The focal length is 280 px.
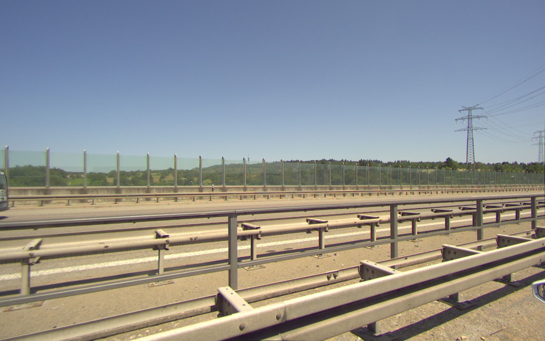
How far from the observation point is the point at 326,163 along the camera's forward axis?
3048cm

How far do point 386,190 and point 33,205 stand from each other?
112 ft

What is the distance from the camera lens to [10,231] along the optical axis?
8.01 m

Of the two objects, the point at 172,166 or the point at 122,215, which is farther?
the point at 172,166

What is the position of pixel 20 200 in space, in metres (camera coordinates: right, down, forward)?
(-7.19, 0.75, 7.92)

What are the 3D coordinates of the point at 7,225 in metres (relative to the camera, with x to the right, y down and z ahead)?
(-8.88, 1.69, 9.30)

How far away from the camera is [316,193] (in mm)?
29163

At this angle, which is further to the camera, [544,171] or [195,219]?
[544,171]

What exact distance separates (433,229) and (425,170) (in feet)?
119

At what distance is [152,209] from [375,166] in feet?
90.2

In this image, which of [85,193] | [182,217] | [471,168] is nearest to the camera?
[182,217]

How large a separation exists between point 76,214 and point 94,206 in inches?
208

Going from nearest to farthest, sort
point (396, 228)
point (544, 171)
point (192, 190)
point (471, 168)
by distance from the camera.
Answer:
point (396, 228), point (192, 190), point (471, 168), point (544, 171)

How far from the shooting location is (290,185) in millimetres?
27579

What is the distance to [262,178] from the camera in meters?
26.1

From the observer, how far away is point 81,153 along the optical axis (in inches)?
754

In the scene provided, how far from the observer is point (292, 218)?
35.7 ft

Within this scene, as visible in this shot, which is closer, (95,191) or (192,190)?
(95,191)

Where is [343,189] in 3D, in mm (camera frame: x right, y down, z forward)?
(7287, 1723, 29670)

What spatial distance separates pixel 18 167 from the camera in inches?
312

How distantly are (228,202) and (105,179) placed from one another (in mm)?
8880

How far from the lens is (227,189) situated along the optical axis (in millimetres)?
23033

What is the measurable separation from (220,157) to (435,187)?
30437mm
